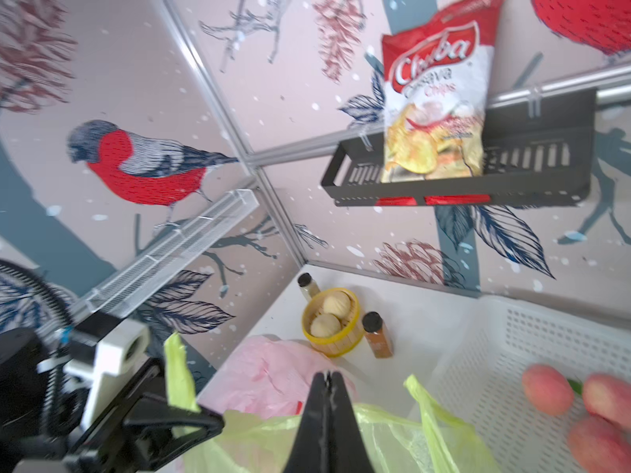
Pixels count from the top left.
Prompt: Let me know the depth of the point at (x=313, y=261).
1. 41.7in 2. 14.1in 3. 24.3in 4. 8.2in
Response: 1. 41.7in

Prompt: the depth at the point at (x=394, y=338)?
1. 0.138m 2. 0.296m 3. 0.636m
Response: 3. 0.636m

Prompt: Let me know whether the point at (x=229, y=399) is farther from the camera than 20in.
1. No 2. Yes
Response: 2. Yes

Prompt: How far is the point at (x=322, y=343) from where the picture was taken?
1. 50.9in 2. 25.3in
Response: 2. 25.3in

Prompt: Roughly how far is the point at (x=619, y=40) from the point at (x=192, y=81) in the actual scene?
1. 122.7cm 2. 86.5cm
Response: 2. 86.5cm

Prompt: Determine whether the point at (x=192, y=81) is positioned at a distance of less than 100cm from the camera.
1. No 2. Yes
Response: 2. Yes

